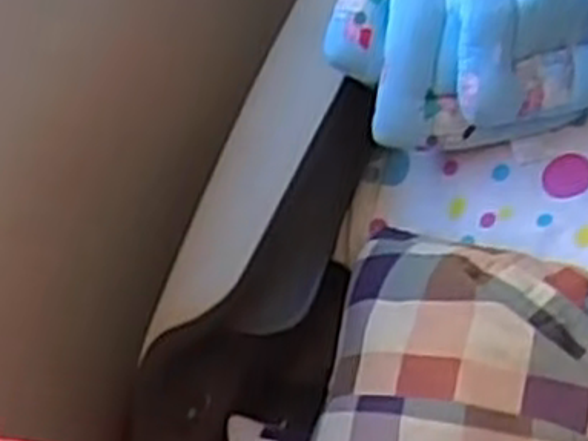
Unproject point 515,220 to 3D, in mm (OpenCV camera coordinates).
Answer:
(196, 0, 1002)

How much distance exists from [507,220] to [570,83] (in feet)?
0.437

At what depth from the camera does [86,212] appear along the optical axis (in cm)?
132.2

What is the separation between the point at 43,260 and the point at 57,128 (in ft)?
0.593

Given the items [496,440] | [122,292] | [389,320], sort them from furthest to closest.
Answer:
[122,292], [389,320], [496,440]

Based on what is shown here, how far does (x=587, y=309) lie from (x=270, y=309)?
28.0 centimetres

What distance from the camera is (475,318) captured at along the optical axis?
0.857 metres

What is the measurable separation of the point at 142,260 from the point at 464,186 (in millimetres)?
505

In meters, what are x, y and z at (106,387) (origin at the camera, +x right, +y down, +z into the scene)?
(-0.237, 0.212, 1.445)

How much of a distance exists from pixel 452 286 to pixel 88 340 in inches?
25.29

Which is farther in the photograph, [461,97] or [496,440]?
[461,97]

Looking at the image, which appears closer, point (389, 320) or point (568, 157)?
point (389, 320)

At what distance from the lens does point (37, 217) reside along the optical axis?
1281 mm

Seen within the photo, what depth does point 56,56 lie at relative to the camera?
1.139 meters

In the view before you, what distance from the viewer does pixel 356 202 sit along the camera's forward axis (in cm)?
109.3

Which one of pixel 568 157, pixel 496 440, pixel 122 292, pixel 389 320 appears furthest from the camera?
pixel 122 292

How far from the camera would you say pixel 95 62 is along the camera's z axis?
1.184 meters

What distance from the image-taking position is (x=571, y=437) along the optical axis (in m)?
0.802

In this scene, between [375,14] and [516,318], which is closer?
[516,318]

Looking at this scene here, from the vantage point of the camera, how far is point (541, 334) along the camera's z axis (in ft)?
2.783

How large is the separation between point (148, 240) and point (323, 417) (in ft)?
1.759

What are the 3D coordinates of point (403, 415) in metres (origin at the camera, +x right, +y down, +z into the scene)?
(0.081, 0.146, 0.841)

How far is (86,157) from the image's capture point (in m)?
1.267
